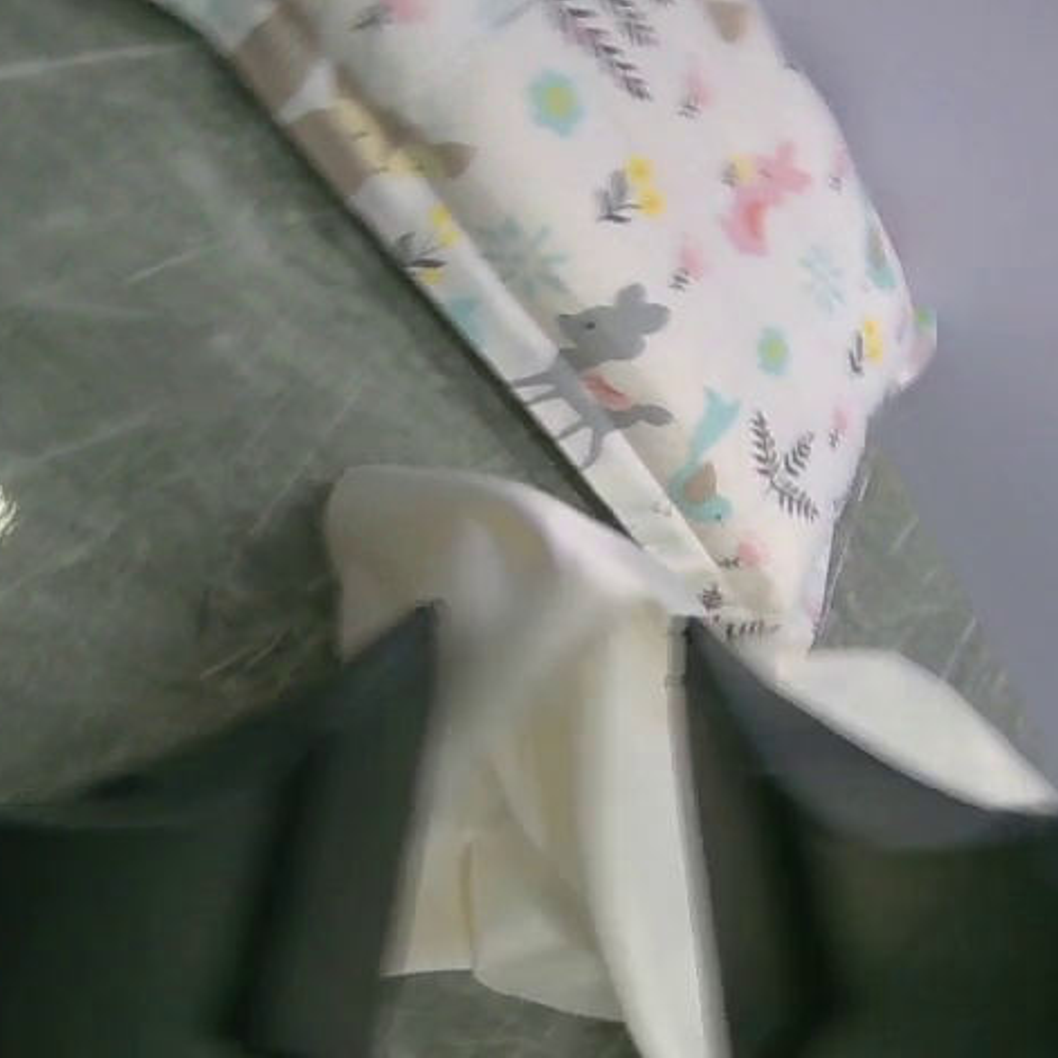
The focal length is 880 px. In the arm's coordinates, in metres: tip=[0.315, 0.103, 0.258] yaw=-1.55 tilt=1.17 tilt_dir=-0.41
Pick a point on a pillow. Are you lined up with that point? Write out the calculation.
Pillow: at (598, 165)
Going straight down, the gripper lands at: (116, 620)
Error right in the image: about 0.143 m
Error up in the image: about 0.192 m
Image right, in the arm's axes = (cos(yaw), sin(yaw)) = (cos(-1.55), sin(-1.55)) = (0.021, -1.000)
Image up, in the arm's axes = (-sin(yaw), cos(yaw)) = (1.000, 0.021)
Move = error right * image right + error up * image up = 0.143 * (0.021, -1.000) + 0.192 * (1.000, 0.021) = (0.195, -0.139) m
Goal = tip + move = (0.315, 0.103) + (0.195, -0.139) = (0.510, -0.036) m
Distance to move = sqrt(0.195^2 + (-0.139)^2) = 0.239 m
Lined up (within 0.02 m)? 0.239 >= 0.02, so no
